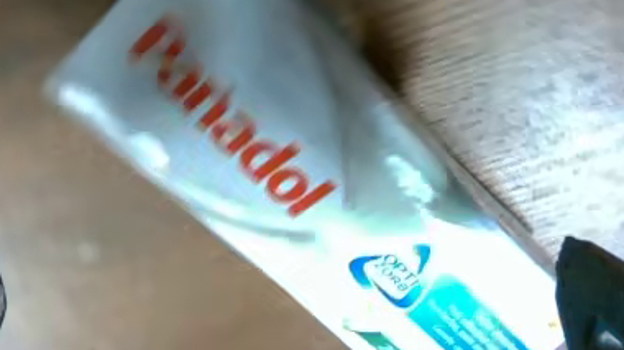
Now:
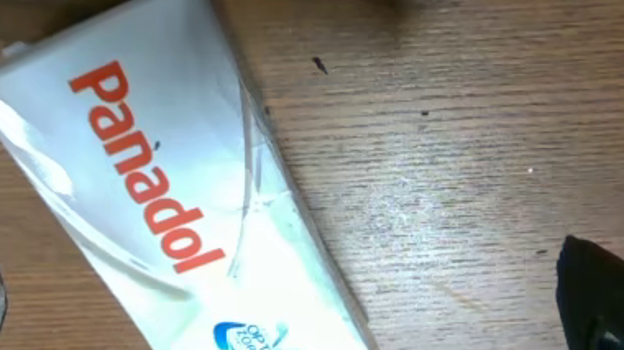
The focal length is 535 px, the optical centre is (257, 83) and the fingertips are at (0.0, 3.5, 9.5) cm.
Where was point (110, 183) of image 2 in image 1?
[200, 141]
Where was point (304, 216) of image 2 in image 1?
[415, 127]
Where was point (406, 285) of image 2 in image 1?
[566, 182]
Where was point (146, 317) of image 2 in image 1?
[277, 268]
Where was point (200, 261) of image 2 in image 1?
[312, 198]
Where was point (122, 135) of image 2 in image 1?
[195, 87]
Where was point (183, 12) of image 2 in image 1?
out of view
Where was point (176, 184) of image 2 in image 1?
[263, 123]
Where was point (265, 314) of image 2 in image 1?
[399, 241]
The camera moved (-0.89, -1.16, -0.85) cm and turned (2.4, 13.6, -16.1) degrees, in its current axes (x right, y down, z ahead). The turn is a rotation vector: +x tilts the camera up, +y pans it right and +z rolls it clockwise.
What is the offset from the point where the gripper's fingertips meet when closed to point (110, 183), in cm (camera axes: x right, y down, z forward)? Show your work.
Same point in image 1: (200, 141)
Lens distortion: small
Corrected for the turn = (200, 141) rotated by (-2.4, -13.6, 16.1) degrees = (48, 130)
Shift in x = 48 - 110 = -62 px
Pixels from centre = 48 - 257 = -209 px
Depth = (focal length × move right - pixels from centre × move ahead) / shift = (535 × (-0.89) - (-209) × (-0.85)) / (-62) = (-476.15 - 177.65) / (-62) = -653.8 / (-62) = 10.5 cm
Right of the camera = (x - centre x) × depth / focal length = (110 - 257) × 10.5 / 535 = -2.9 cm
Down from the camera = (y - centre y) × depth / focal length = (183 - 83) × 10.5 / 535 = 2.0 cm
Offset = (right, down, depth) - fingertips = (-2.9, 2.0, 10.5) - (0.0, 3.5, 9.5) = (-2.9, -1.5, 1.0) cm
Between the fingers? no
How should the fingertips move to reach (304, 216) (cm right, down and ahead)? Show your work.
Same point in image 1: (415, 127)
Lens distortion: small
Corrected for the turn = (415, 127) rotated by (-2.4, -13.6, 16.1) degrees = (265, 171)
Shift in y = 171 - 216 = -45 px
Pixels from centre = 171 - 83 = 88 px
Depth = (focal length × move down - pixels from centre × move ahead) / shift = (535 × (-1.16) - 88 × (-0.85)) / (-45) = (-620.6 - (-74.8)) / (-45) = -545.8 / (-45) = 12.1 cm
Right of the camera = (x - centre x) × depth / focal length = (304 - 257) × 12.1 / 535 = 1.1 cm
Down from the camera = (y - centre y) × depth / focal length = (216 - 83) × 12.1 / 535 = 3.0 cm
Offset = (right, down, depth) - fingertips = (1.1, 3.0, 12.1) - (0.0, 3.5, 9.5) = (1.1, -0.5, 2.6) cm
Between the fingers? no
